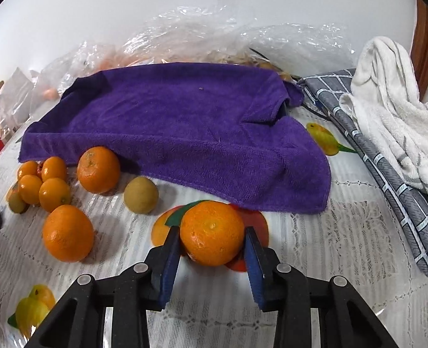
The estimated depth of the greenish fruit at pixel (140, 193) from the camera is 13 centimeters.
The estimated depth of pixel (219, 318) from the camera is 9 centimeters.
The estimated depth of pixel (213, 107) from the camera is 24 centimeters.
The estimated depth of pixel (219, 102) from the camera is 24 centimeters.
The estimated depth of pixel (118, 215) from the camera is 14 centimeters.
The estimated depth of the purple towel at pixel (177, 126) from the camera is 21 centimeters.
